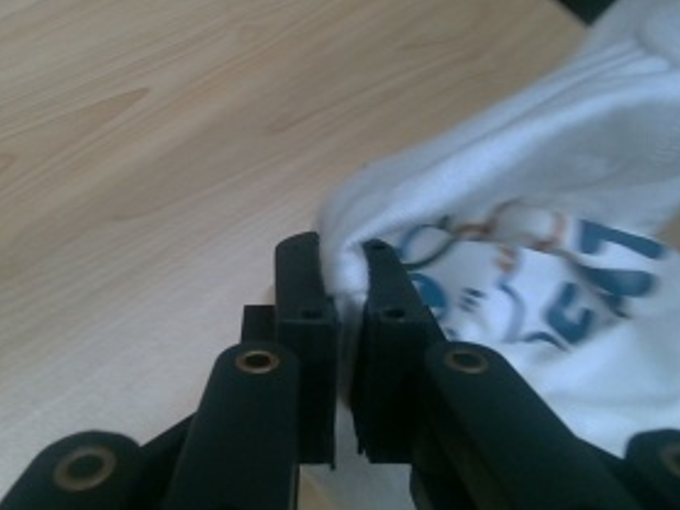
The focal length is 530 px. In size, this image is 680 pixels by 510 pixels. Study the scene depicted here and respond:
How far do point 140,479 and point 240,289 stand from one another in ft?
0.554

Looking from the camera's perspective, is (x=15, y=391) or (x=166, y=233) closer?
(x=15, y=391)

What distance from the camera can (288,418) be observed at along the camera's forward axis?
6.1cm

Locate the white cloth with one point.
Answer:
(539, 198)

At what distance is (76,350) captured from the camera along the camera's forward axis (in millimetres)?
188

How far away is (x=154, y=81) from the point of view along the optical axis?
25.4 centimetres

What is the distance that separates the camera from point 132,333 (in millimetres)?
198

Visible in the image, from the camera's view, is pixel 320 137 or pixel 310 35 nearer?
pixel 320 137

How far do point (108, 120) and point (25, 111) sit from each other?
0.118 ft

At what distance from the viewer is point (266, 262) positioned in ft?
0.763

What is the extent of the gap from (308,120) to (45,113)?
0.421 ft

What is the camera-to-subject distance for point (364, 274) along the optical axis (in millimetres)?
91

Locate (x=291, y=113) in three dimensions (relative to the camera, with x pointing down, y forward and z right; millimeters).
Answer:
(-74, 276, -26)

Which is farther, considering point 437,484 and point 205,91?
point 205,91

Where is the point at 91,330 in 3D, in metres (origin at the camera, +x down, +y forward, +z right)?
(0.029, 0.193, -0.095)

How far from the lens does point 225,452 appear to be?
55 millimetres

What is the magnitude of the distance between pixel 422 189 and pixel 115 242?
15.1 cm

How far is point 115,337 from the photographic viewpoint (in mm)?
195
